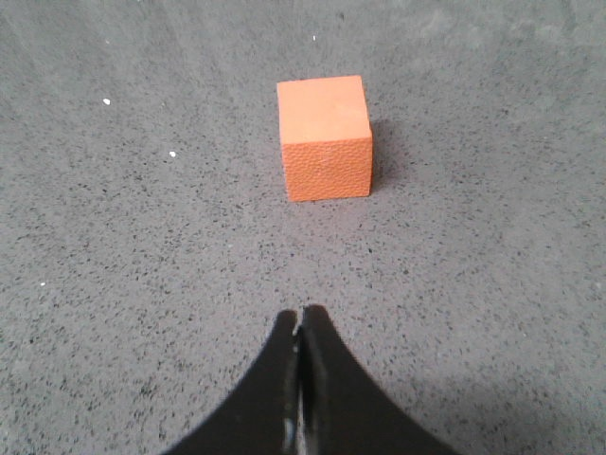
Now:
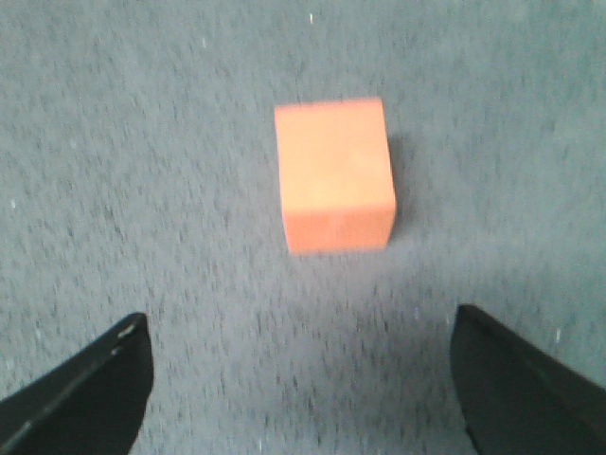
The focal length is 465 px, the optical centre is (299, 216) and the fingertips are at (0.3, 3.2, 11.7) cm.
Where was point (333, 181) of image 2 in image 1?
[322, 122]
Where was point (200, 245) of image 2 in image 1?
[213, 197]
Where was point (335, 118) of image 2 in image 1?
[324, 85]
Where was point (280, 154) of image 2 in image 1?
[280, 108]
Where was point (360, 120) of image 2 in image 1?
[343, 86]
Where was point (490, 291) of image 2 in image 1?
[458, 223]
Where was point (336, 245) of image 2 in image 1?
[327, 190]
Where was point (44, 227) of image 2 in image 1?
[82, 188]
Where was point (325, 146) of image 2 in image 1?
[316, 101]
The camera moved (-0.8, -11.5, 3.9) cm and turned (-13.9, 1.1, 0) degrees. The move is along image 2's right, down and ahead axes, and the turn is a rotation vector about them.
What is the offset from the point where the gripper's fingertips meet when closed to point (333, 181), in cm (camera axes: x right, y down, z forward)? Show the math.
Same point in image 1: (322, 122)
Lens distortion: small
Without the rotation = (322, 122) rotated by (13.9, -1.1, 0) degrees = (315, -4)
Shift in y = -4 - 181 = -185 px
Pixels from centre = -4 - 216 = -220 px
Depth = (focal length * move down - pixels from centre * move ahead) / shift = (465 * (-11.5) - (-220) * 3.9) / (-185) = (-5347.5 - (-858)) / (-185) = -4489.5 / (-185) = 24.3 cm
Right of the camera = (x - centre x) * depth / focal length = (333 - 299) * 24.3 / 465 = 1.8 cm
Down from the camera = (y - centre y) * depth / focal length = (181 - 216) * 24.3 / 465 = -1.8 cm
Offset = (right, down, depth) - fingertips = (1.8, -1.8, 24.3) - (0.3, 3.2, 11.7) = (1.5, -5.0, 12.6) cm
Between the fingers? no
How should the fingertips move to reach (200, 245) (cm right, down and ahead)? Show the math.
Same point in image 1: (213, 197)
Lens distortion: small
Without the rotation = (213, 197) rotated by (13.9, -1.1, 0) degrees = (200, 80)
Shift in y = 80 - 245 = -165 px
Pixels from centre = 80 - 216 = -136 px
Depth = (focal length * move down - pixels from centre * move ahead) / shift = (465 * (-11.5) - (-136) * 3.9) / (-165) = (-5347.5 - (-530.4)) / (-165) = -4817.1 / (-165) = 29.2 cm
Right of the camera = (x - centre x) * depth / focal length = (200 - 299) * 29.2 / 465 = -6.2 cm
Down from the camera = (y - centre y) * depth / focal length = (245 - 216) * 29.2 / 465 = 1.8 cm
Offset = (right, down, depth) - fingertips = (-6.2, 1.8, 29.2) - (0.3, 3.2, 11.7) = (-6.5, -1.4, 17.5) cm
Between the fingers? no
